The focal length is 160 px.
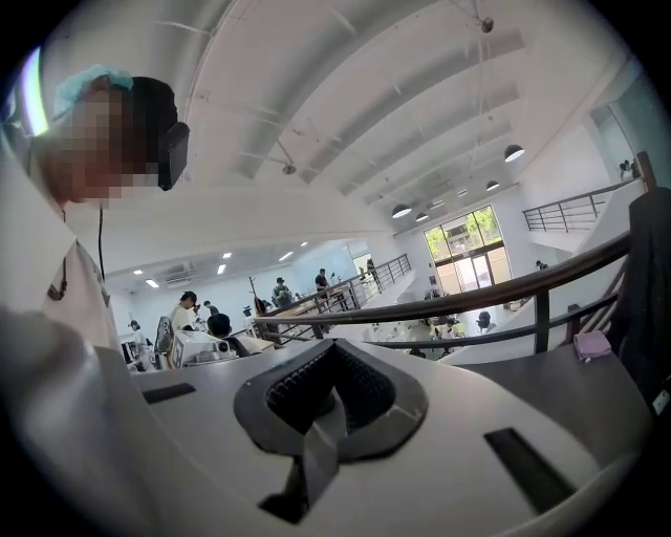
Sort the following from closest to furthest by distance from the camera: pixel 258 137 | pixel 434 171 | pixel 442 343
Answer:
pixel 442 343, pixel 258 137, pixel 434 171

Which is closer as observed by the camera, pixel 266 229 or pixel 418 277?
pixel 266 229

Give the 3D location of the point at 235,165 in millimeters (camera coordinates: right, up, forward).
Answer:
(-1654, 1644, 2118)

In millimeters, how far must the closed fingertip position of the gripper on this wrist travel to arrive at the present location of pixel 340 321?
968

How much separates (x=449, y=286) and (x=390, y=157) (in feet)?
17.531

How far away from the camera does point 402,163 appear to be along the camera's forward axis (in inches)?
137.11

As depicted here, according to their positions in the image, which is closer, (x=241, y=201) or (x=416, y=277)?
(x=241, y=201)

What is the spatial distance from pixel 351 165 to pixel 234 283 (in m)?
5.625

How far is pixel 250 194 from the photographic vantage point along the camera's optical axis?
2596 millimetres

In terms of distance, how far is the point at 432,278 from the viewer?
5.862 meters

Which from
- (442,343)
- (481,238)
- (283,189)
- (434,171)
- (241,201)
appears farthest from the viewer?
(481,238)

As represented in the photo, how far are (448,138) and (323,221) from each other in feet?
11.853

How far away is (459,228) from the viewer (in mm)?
5216

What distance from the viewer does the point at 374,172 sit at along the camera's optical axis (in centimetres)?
365.8

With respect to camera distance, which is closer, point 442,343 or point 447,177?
point 442,343

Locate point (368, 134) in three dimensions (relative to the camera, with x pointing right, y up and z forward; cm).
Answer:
(61.1, 246.5, 249.8)

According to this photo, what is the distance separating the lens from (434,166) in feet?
11.921

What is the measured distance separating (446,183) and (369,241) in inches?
139.15

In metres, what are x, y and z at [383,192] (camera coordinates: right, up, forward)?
(1.506, 2.332, 4.755)

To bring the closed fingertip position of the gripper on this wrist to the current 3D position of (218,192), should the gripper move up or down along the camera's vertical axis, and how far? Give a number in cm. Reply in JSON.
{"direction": "up", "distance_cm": 127.9}

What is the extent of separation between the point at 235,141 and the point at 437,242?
690.0 centimetres

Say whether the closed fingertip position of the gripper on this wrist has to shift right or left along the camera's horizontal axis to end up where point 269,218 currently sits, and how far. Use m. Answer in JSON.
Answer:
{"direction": "left", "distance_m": 1.234}

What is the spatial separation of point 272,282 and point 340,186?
4.115 m

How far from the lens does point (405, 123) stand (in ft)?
7.598

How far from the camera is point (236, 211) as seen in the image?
7.853 feet

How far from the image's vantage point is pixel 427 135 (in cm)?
262.9

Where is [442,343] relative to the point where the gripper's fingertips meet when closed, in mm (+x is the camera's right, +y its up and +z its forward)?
(514, -319, 526)
